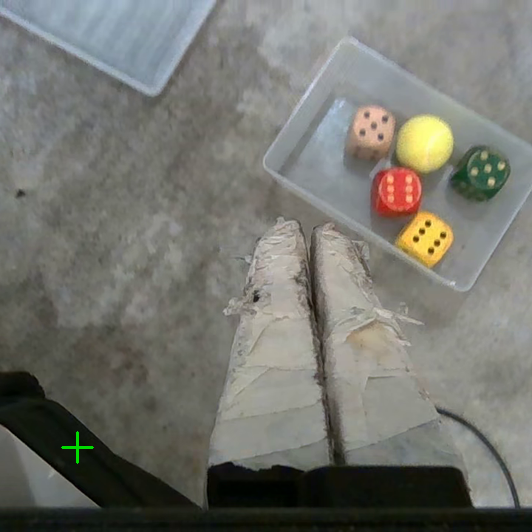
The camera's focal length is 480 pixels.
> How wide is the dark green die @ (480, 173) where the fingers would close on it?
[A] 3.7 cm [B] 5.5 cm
[B]
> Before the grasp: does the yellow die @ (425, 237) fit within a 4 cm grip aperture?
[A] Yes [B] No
[B]
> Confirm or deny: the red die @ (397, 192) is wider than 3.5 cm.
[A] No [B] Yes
[B]
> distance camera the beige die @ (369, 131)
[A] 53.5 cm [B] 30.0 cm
[A]
